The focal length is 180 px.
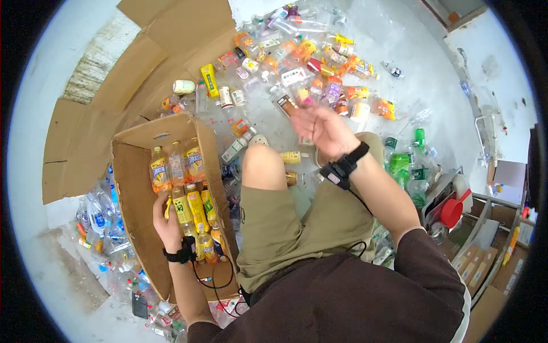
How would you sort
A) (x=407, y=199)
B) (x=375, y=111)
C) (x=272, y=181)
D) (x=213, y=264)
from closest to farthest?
(x=407, y=199) → (x=272, y=181) → (x=213, y=264) → (x=375, y=111)

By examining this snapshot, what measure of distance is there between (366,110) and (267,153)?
2.028ft

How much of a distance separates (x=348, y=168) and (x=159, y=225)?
424 mm

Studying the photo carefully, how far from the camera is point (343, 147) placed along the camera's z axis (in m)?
0.302

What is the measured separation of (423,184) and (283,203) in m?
0.942

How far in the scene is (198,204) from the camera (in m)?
0.674

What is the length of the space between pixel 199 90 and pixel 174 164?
1.325 ft

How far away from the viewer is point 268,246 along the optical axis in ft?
1.233

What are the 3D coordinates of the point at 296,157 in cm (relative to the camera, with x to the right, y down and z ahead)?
(9.4, -4.6, 76.8)

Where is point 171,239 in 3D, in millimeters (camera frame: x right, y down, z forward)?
(-239, 166, 329)

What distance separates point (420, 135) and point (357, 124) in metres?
0.492

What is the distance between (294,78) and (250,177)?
0.591m

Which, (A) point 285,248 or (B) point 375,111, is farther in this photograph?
(B) point 375,111

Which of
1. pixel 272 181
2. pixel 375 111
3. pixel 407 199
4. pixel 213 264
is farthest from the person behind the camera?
pixel 375 111

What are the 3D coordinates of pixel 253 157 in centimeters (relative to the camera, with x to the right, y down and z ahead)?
(-4.7, -2.3, 38.2)

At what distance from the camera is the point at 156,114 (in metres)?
0.727

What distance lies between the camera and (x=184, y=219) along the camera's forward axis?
64.5cm

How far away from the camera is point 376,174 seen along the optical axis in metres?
0.277

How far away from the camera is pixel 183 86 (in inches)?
27.11

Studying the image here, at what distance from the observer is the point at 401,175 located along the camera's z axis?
0.730m

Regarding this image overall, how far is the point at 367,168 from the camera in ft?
0.931

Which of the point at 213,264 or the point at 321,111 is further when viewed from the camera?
the point at 213,264

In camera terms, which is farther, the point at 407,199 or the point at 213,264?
the point at 213,264
